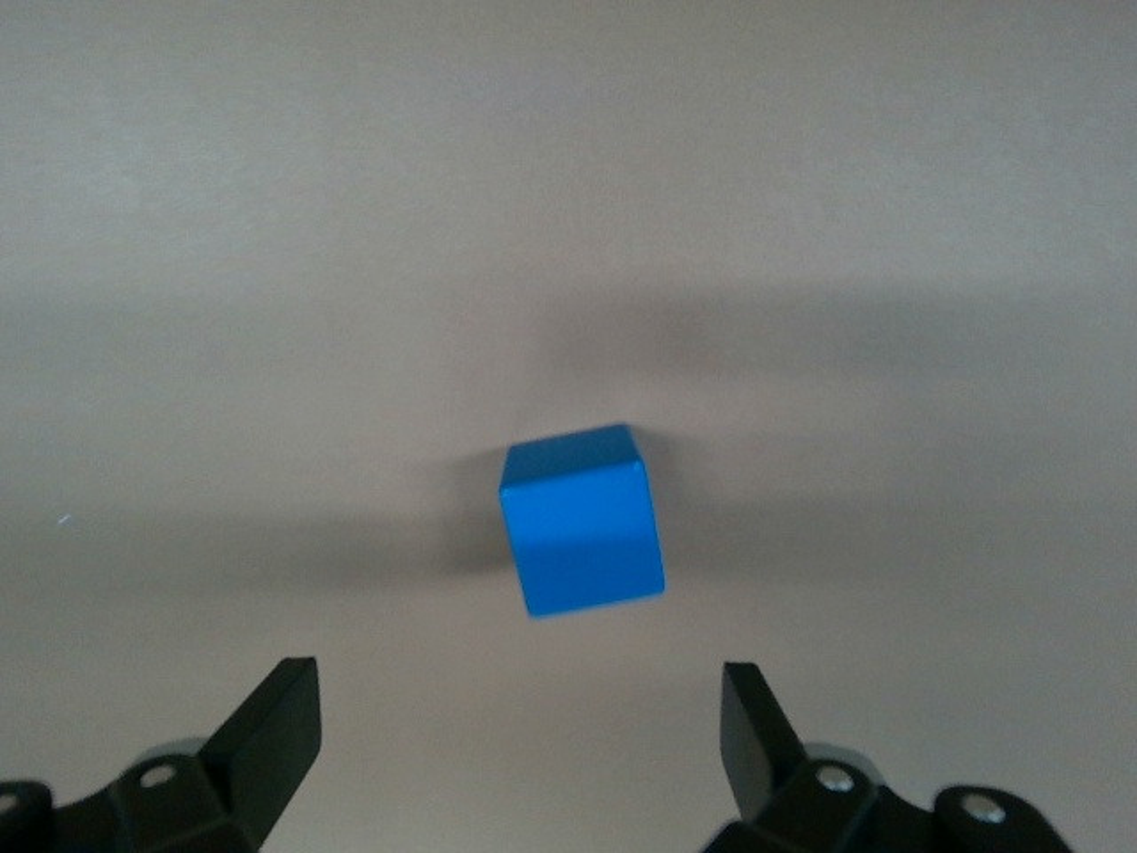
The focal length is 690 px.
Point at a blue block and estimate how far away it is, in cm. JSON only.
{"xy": [574, 493], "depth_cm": 22.8}
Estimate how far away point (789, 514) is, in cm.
28.2
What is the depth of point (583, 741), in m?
0.307
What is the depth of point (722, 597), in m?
0.291
